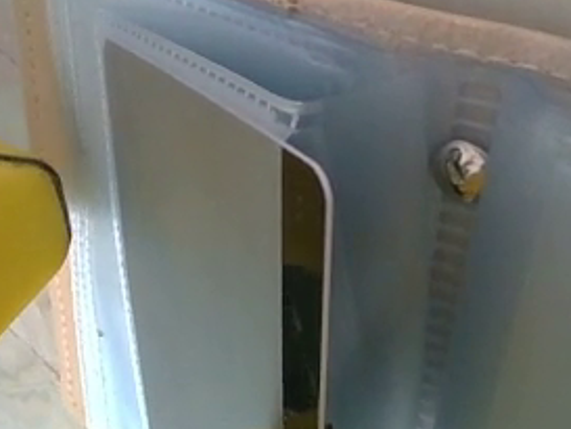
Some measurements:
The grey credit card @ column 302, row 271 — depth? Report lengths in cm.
9 cm

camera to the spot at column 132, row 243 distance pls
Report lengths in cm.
13 cm

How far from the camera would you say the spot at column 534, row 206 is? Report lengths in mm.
85 mm

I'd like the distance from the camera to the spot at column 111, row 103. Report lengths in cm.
13 cm

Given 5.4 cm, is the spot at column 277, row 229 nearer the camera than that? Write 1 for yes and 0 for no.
0

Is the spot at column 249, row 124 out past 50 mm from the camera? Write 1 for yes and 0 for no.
1

